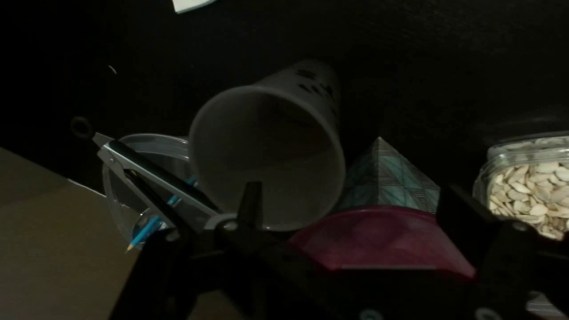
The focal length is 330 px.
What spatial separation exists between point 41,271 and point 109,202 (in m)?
0.117

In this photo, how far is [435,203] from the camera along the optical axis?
12.28 inches

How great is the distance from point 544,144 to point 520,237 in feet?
0.840

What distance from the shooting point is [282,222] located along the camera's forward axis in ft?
0.618

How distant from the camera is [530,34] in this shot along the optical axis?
277mm

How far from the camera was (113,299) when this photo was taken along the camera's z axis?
1.269 feet

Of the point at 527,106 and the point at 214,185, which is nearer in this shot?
the point at 214,185

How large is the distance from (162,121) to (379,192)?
28.9cm

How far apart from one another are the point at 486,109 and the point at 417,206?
0.125 metres

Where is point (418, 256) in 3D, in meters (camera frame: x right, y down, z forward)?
(0.096, 0.069, 0.238)

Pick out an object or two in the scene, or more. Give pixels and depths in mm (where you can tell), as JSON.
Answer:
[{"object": "patterned box", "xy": [391, 177], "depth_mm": 293}, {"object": "cup", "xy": [271, 146]}]

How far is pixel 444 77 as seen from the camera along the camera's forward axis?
309mm

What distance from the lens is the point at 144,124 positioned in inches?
16.69

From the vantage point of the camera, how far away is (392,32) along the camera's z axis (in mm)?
302

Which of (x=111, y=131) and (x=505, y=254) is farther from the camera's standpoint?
(x=111, y=131)

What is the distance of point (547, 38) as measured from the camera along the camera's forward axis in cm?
27.6

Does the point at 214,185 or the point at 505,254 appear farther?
the point at 214,185

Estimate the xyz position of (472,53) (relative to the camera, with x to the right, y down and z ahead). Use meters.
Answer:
(0.167, -0.097, 0.294)
